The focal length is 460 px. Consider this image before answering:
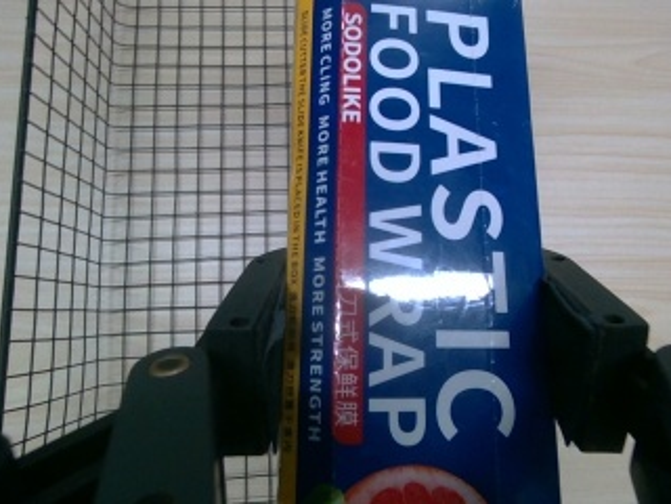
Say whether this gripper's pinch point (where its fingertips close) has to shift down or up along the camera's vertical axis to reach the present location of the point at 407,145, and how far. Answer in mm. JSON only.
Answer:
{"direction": "up", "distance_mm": 29}

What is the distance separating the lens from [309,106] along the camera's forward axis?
0.313 ft

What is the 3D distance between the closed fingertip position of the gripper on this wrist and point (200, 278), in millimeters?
174

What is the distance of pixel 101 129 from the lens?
10.68 inches

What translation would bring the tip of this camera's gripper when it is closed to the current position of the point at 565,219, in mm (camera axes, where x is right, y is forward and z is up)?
(123, 155, 27)

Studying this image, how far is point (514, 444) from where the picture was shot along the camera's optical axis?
0.079 m

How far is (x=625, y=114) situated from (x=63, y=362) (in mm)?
364

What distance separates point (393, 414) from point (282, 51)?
25.6 centimetres

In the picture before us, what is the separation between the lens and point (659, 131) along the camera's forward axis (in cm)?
27.7

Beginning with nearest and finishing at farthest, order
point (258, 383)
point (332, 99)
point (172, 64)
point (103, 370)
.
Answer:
point (258, 383)
point (332, 99)
point (103, 370)
point (172, 64)

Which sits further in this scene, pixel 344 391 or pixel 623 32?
pixel 623 32

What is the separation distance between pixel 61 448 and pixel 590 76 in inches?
12.91

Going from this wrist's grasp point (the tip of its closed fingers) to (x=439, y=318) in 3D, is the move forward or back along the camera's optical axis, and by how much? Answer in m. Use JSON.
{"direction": "back", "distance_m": 0.028}

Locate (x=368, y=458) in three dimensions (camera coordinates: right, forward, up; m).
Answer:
(0.006, 0.077, -0.035)

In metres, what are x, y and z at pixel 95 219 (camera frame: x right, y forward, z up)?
(-0.135, 0.263, 0.018)

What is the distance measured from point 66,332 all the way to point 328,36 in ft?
0.758

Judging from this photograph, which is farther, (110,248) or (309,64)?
(110,248)

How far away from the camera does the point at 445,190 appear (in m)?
0.091

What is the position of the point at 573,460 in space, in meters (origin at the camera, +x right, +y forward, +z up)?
(0.135, 0.249, -0.118)

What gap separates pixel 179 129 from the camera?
10.73 inches

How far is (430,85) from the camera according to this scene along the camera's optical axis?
0.097 metres

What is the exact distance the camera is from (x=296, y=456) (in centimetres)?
7.9

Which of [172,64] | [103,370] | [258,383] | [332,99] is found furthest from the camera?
[172,64]

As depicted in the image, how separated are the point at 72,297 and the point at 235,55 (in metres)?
0.164

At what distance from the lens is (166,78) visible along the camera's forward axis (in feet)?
0.907
